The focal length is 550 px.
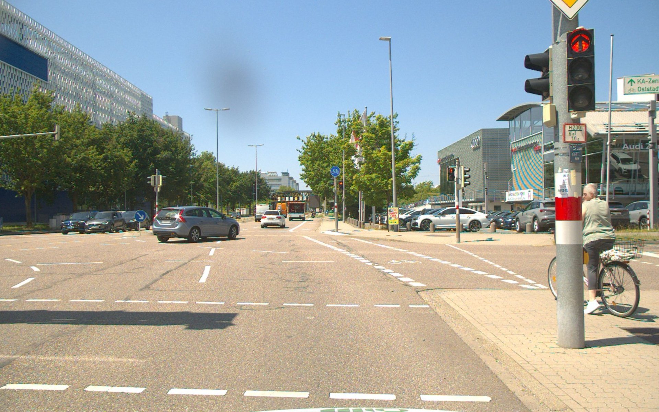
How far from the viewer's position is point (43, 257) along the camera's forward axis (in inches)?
646

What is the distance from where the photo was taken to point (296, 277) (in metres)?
11.5

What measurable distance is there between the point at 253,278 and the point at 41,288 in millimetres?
3900

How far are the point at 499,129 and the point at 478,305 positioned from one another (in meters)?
71.3

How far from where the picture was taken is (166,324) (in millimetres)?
6994

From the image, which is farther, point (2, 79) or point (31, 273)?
point (2, 79)

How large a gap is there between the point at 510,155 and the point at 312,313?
238ft

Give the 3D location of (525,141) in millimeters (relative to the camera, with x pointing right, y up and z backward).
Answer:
(20362, 6236, -59039)

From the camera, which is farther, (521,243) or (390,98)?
(390,98)

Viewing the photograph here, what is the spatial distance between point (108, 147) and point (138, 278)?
61793 mm

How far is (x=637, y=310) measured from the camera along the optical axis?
7339 mm

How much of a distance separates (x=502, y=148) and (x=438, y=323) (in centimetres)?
7229

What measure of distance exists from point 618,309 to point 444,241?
15944 mm

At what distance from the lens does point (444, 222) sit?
107 ft

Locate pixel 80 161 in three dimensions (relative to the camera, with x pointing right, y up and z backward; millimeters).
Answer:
(-28353, 4391, -61833)

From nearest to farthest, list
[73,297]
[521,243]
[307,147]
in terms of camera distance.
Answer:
[73,297] → [521,243] → [307,147]

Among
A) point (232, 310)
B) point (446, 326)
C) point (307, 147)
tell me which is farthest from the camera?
point (307, 147)

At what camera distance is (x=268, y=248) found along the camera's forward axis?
19871mm

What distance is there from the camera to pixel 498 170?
75689 mm

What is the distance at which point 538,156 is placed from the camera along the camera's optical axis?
5585cm

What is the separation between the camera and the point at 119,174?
65.7 metres

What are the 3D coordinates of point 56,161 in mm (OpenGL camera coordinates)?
(-26416, 3688, -52493)

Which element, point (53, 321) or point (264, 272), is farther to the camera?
point (264, 272)
